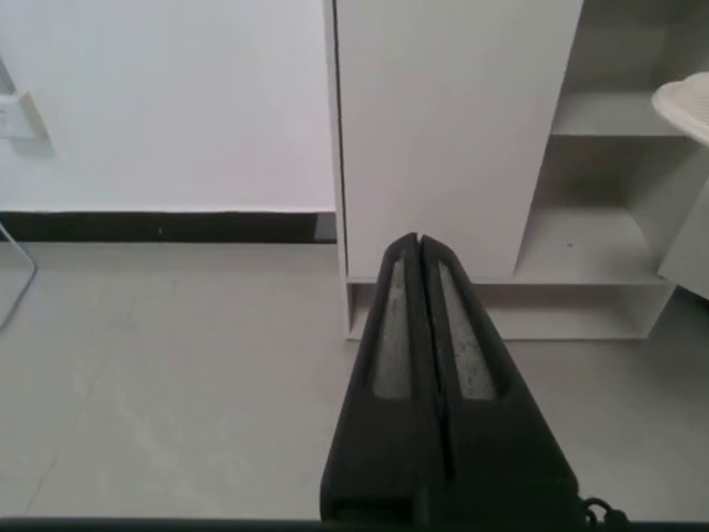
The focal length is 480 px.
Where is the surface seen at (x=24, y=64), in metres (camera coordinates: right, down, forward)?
(-0.555, -0.340, 0.839)

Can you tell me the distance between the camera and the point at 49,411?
0.76 meters

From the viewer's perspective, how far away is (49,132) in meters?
0.91

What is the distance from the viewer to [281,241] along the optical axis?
40.98 inches

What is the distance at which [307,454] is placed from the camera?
0.69 metres

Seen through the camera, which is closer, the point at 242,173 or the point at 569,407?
the point at 569,407

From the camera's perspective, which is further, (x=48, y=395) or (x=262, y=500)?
(x=48, y=395)

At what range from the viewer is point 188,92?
2.826 ft

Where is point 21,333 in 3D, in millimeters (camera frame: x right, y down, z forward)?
(-585, 119, 870)

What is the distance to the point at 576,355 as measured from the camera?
0.82 m

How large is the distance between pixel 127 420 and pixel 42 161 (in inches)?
21.39

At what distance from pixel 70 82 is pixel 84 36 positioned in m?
0.09

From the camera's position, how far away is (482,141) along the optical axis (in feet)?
1.96

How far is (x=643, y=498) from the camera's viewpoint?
633 millimetres

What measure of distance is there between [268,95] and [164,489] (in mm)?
645

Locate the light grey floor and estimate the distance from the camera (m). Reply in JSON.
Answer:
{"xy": [130, 384], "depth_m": 0.786}

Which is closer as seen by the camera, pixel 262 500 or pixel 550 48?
pixel 550 48

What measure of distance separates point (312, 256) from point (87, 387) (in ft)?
1.49
